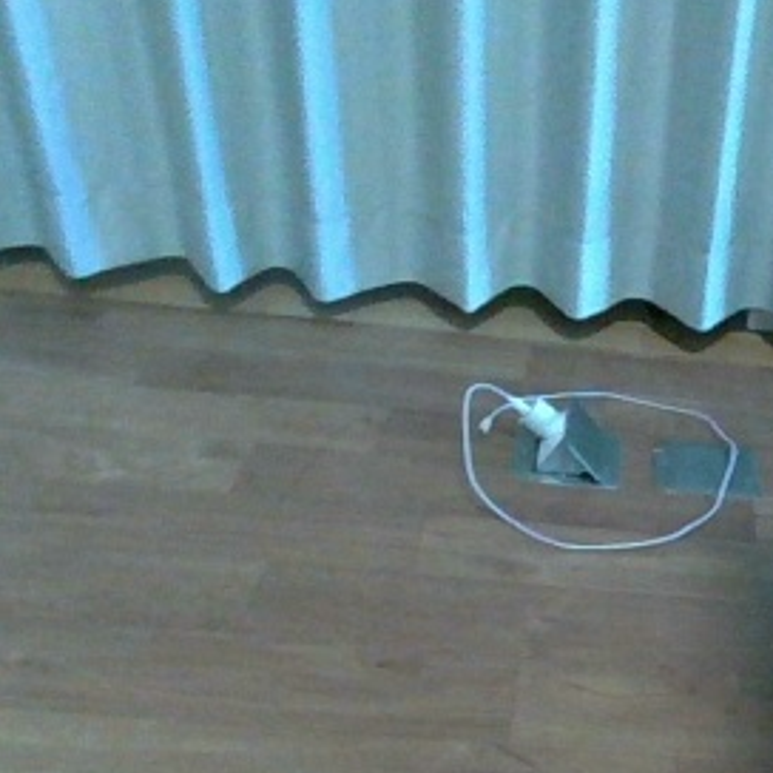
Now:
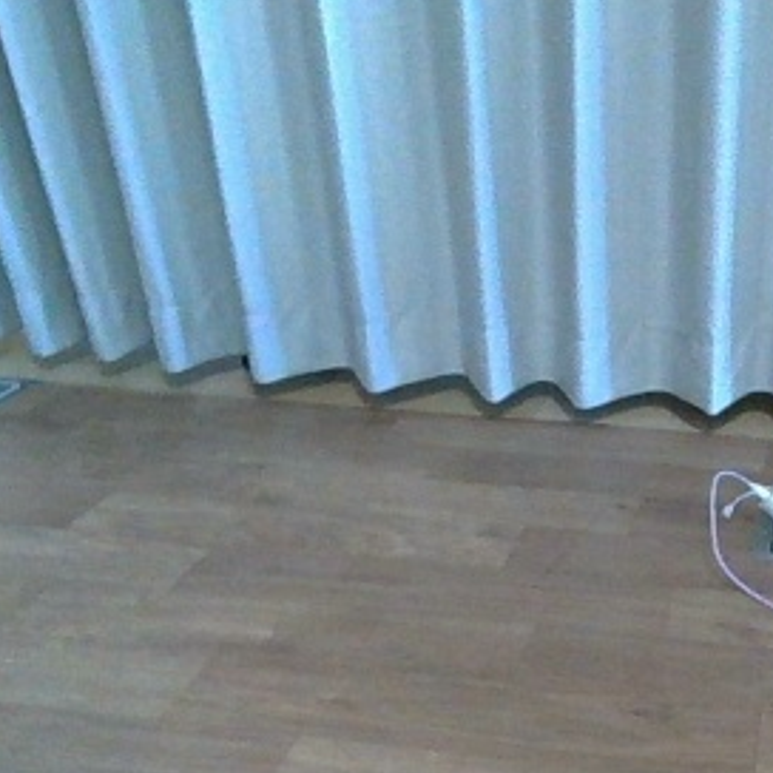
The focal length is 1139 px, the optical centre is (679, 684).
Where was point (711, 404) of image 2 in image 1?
[468, 300]
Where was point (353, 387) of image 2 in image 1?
[49, 270]
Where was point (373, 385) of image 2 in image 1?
[73, 268]
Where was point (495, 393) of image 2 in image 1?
[223, 281]
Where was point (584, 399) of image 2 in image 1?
[324, 290]
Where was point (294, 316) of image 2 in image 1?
out of view
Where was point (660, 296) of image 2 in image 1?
[406, 178]
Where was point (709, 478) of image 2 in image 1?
[462, 389]
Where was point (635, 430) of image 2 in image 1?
[382, 328]
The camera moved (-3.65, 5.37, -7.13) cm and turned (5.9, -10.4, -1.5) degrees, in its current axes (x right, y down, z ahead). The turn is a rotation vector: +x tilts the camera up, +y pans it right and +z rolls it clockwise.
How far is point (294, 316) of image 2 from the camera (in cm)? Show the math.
In image 1: out of view, so can't triangulate
Estimated depth: about 169.0 cm
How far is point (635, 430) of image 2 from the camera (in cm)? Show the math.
In image 1: (382, 328)
Lens distortion: small
With the camera's turn undone = (382, 328) rotated by (-5.9, 10.4, 1.5) degrees = (607, 457)
Parallax in x = 607 - 635 = -28 px
Pixels from centre = 607 - 679 = -72 px
Depth = (focal length * move right - pixels from centre * move ahead) / parallax = (1139 * (-3.65) - (-72) * (-7.13)) / (-28) = (-4157.35 - 513.36) / (-28) = -4670.71 / (-28) = 166.8 cm
